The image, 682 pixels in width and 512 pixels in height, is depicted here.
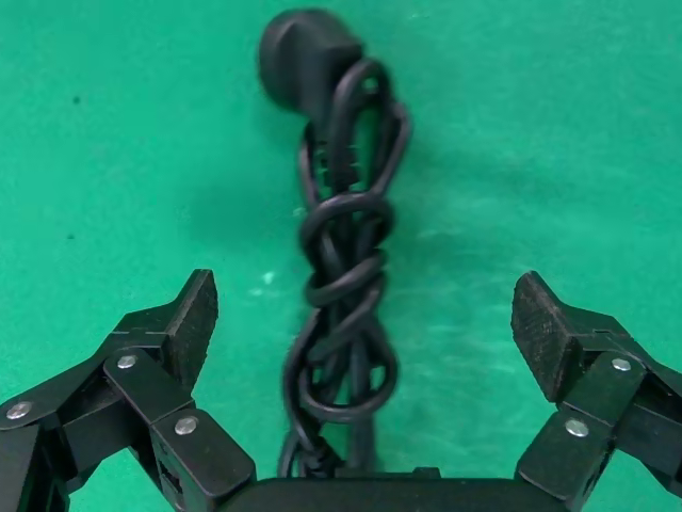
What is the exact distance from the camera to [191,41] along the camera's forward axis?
0.208 meters

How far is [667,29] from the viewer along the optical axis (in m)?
0.235

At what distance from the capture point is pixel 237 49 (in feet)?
0.687

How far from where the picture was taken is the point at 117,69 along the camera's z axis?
206 millimetres

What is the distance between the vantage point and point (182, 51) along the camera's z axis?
208 mm

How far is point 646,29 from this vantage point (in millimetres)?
235

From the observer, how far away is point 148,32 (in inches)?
8.14

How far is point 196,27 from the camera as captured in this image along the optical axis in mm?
208

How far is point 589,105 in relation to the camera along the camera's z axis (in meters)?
0.237
